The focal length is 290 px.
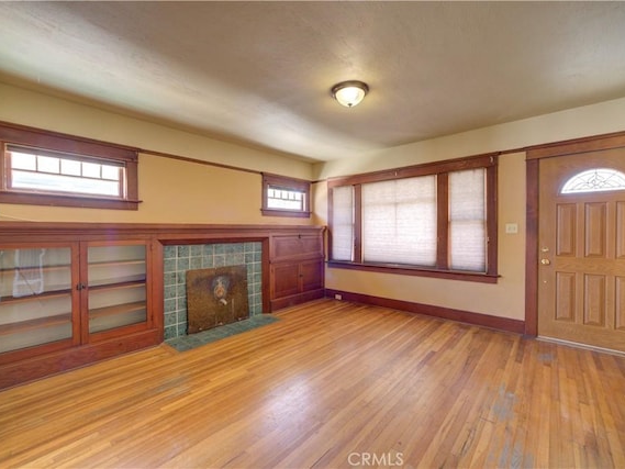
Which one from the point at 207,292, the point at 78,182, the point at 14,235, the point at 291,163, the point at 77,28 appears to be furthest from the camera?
the point at 291,163

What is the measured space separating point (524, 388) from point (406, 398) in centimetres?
104

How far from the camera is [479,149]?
3.95m

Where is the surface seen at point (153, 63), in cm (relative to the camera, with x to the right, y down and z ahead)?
(-130, -140, 237)

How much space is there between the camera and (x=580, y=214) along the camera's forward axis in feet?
10.8

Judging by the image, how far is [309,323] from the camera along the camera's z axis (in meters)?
4.14

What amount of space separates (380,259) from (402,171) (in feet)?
4.95

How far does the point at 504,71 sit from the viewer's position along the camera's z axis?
2527mm

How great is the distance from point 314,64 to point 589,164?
323 cm

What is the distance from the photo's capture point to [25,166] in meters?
2.82

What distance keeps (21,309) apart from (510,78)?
499cm

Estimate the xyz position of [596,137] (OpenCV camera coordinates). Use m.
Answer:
(3.11, -1.05, 3.16)

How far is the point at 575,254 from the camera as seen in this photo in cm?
333

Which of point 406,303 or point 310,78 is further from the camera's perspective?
point 406,303

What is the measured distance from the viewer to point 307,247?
5402 mm

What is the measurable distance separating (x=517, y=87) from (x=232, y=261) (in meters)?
3.99

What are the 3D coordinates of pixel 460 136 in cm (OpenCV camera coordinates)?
(210, -138, 410)

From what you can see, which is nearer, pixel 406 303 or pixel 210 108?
pixel 210 108

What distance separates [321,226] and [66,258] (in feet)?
12.6

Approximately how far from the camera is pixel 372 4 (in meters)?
1.77

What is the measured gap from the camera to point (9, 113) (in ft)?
8.83

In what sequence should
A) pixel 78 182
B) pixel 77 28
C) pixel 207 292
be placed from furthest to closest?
pixel 207 292
pixel 78 182
pixel 77 28

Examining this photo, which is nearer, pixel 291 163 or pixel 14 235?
pixel 14 235
